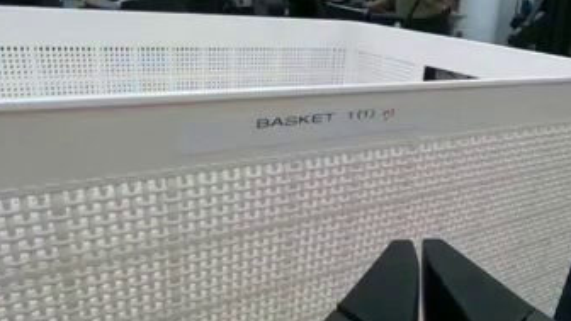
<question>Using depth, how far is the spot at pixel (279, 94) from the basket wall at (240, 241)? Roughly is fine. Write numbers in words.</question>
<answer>fifty-three millimetres</answer>
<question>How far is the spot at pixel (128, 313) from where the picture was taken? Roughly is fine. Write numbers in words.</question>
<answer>one hundred eighty millimetres</answer>
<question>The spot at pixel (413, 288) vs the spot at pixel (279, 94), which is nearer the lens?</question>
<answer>the spot at pixel (413, 288)</answer>
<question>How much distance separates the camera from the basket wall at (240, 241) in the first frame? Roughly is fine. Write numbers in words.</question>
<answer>one hundred ninety millimetres</answer>
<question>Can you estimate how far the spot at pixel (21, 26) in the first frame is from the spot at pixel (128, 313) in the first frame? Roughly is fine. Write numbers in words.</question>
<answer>two hundred eighty-six millimetres</answer>
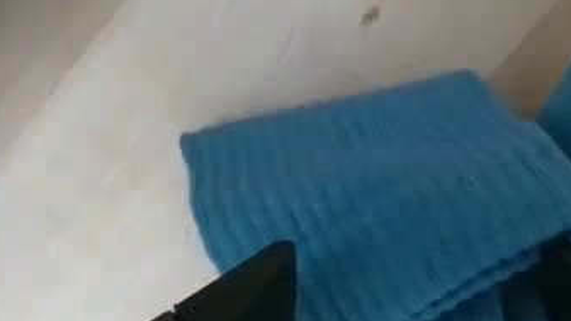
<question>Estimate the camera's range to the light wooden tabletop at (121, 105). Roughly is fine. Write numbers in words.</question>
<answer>one hundred sixty-eight millimetres</answer>
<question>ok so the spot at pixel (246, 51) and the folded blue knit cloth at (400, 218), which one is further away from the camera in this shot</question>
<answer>the spot at pixel (246, 51)</answer>
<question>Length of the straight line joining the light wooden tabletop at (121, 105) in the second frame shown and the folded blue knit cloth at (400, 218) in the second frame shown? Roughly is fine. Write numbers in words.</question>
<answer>ninety-four millimetres</answer>
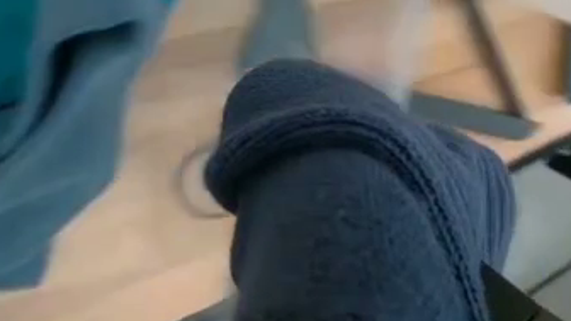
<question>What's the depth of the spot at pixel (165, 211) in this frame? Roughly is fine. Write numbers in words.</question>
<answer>three hundred twenty-six millimetres</answer>
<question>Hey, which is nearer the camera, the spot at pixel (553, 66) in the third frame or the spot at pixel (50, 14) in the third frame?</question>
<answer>the spot at pixel (50, 14) in the third frame</answer>
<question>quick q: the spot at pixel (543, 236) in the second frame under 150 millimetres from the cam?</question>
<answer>yes</answer>
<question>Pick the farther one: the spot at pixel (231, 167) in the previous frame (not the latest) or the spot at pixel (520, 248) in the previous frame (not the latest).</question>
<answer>the spot at pixel (231, 167) in the previous frame (not the latest)</answer>
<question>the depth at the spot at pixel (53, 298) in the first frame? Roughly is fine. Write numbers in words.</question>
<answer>one hundred sixty-seven millimetres</answer>
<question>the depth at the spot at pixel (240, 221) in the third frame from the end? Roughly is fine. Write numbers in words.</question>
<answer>one hundred eighty-seven millimetres</answer>
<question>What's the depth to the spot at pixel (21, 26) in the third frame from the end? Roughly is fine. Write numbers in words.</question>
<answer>three hundred ninety-six millimetres</answer>
